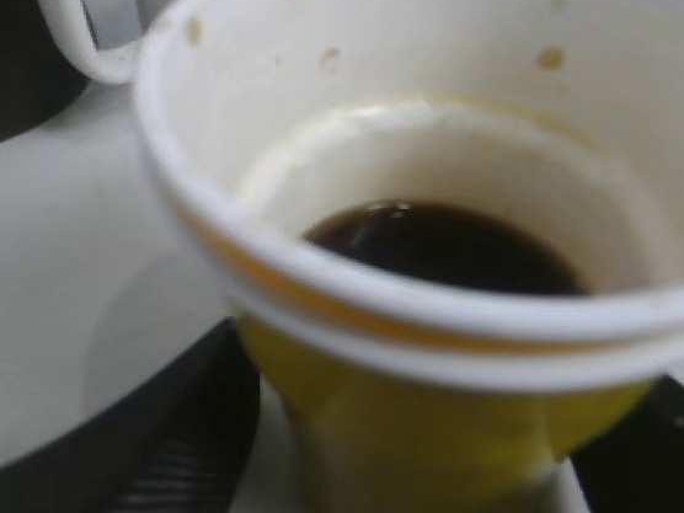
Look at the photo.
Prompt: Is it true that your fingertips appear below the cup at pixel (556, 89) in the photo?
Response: Yes.

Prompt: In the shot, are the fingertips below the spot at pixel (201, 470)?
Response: No.

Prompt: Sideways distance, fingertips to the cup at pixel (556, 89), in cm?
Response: Right: 2.5 centimeters.

